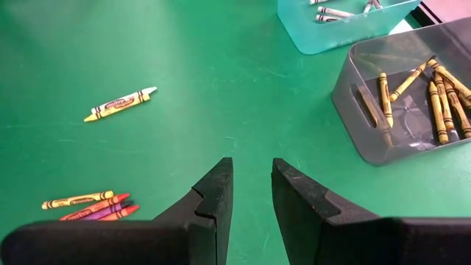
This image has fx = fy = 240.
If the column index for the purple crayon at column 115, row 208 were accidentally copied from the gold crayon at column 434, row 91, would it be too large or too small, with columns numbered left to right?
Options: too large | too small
too large
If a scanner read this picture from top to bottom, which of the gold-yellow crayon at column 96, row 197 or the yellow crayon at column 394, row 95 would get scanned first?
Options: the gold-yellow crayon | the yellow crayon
the yellow crayon
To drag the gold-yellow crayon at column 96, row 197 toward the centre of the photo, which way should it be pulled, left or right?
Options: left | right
right
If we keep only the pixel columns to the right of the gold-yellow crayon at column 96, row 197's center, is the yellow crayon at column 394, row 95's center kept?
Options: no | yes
yes
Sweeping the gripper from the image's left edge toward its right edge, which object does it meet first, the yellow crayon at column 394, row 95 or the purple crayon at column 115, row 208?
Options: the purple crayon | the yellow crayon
the purple crayon
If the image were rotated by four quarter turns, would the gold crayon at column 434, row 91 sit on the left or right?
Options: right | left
right
